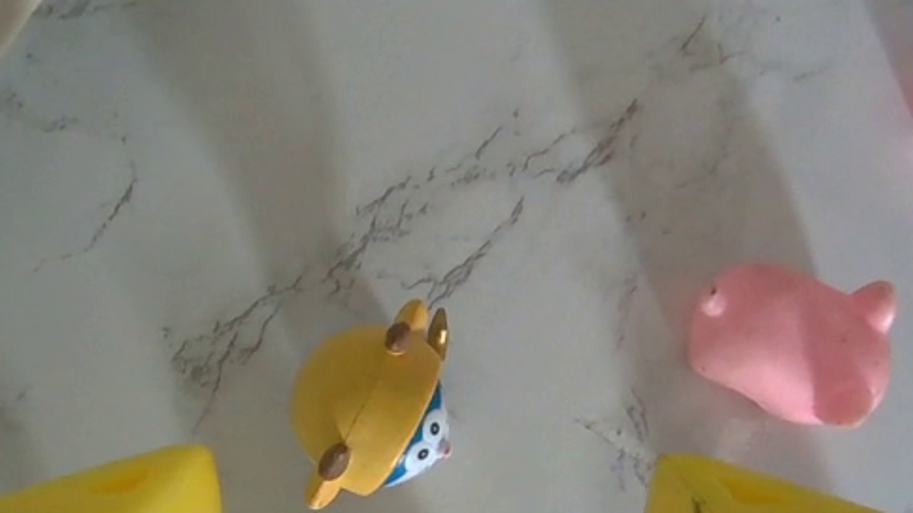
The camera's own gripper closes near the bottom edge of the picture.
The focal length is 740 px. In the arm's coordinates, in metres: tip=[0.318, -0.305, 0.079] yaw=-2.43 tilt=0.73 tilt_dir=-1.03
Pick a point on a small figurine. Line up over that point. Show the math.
Small figurine: pixel (370, 423)
Going straight down, the gripper lands at: (412, 472)
Error right in the image ≈ -0.008 m
Error up in the image ≈ 0.008 m
Image right, in the arm's axes = (cos(yaw), sin(yaw)) = (cos(-2.43), sin(-2.43)) = (-0.757, -0.653)
Image up, in the arm's axes = (-sin(yaw), cos(yaw)) = (0.653, -0.757)
Move = error right × image right + error up × image up = -0.008 × (-0.757, -0.653) + 0.008 × (0.653, -0.757) = (0.011, -0.001) m
Goal = tip + move = (0.318, -0.305) + (0.011, -0.001) = (0.329, -0.306) m
Distance to move = √(0.011² + (-0.001)²) = 0.011 m
Lined up already (within 0.02 m)? 0.011 < 0.02, so yes
